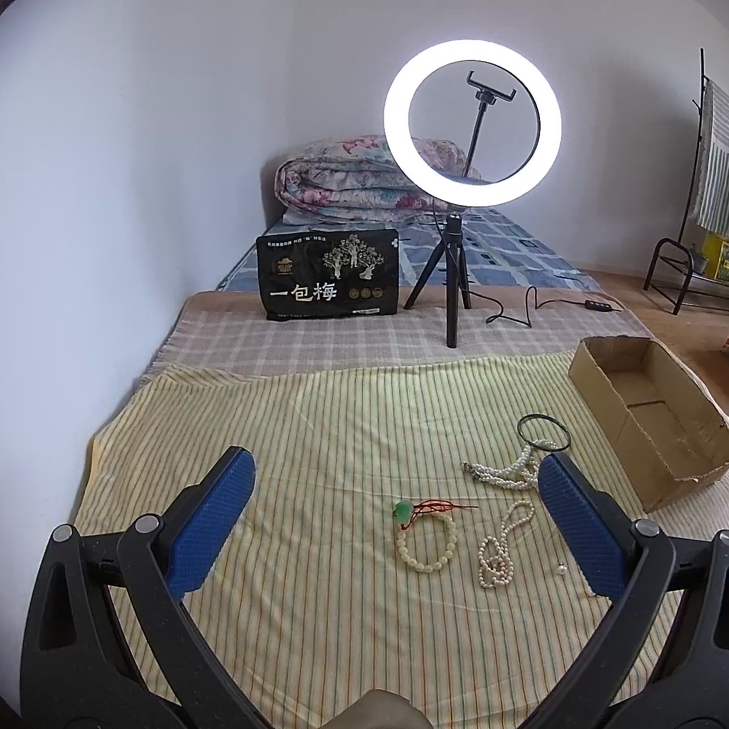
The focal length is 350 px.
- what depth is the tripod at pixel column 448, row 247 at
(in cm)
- 51.7 centimeters
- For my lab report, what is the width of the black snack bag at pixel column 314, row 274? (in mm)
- 144 millimeters
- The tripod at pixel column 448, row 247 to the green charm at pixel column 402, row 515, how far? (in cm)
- 39.4 centimeters
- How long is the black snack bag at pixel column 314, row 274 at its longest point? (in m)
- 0.234 meters
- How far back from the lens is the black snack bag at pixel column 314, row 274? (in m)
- 0.549 meters
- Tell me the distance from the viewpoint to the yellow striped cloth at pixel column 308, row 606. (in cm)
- 21.8 centimeters
